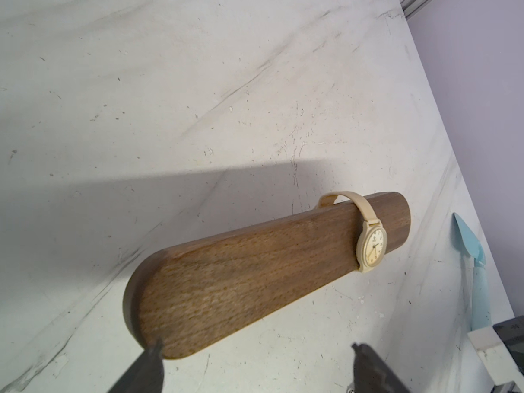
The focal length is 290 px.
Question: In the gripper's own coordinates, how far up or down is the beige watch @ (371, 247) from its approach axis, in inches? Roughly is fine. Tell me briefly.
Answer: The gripper should go 2 inches down.

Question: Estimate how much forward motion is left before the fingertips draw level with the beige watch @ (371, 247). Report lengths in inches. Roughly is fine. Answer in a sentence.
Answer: The beige watch @ (371, 247) lies ahead of the gripper tips, along the gripper axis, by 5 inches.

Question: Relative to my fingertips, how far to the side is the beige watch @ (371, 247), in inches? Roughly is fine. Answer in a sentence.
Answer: The horizontal offset in the image from the tool tip to the beige watch @ (371, 247) is 3 inches right.

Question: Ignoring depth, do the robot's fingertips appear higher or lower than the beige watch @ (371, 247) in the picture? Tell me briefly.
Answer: The robot's fingertips are lower in the picture.

